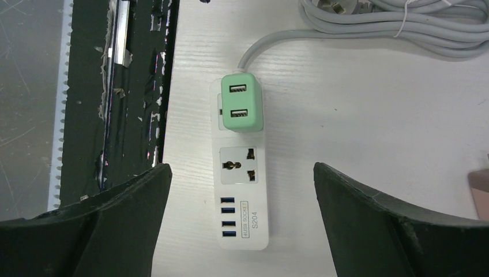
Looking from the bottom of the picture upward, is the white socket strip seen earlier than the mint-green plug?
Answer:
yes
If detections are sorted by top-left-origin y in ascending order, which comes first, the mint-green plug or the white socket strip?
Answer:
the mint-green plug
